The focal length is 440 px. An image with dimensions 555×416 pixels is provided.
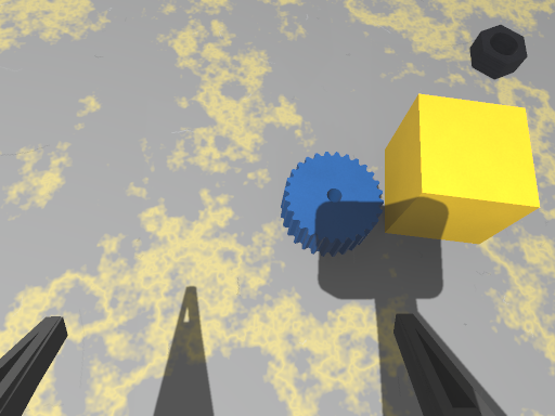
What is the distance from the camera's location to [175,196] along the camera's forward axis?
0.212m

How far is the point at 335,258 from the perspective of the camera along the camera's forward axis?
207mm

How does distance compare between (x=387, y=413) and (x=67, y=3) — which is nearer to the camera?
(x=387, y=413)

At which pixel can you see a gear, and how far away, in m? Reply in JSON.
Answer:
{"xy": [327, 216], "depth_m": 0.192}

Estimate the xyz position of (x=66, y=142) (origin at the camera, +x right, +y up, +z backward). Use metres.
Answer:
(-0.106, 0.033, -0.219)

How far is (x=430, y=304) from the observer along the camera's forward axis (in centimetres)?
20.2

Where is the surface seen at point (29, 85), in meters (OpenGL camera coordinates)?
(-0.130, 0.065, -0.230)

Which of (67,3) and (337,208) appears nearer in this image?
(337,208)

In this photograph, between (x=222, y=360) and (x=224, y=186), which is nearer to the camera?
(x=222, y=360)

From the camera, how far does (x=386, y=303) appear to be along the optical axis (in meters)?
0.200

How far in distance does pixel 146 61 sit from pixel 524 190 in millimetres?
198

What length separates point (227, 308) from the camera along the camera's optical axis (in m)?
0.194

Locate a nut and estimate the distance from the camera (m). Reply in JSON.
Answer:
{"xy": [503, 44], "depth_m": 0.259}

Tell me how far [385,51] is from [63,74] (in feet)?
0.595

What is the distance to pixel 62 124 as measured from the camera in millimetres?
222

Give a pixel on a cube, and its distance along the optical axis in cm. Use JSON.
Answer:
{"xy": [459, 170], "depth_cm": 17.5}

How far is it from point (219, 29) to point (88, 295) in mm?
163

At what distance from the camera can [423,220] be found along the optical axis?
195 mm

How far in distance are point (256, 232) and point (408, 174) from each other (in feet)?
0.243

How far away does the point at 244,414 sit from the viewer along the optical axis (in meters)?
0.178
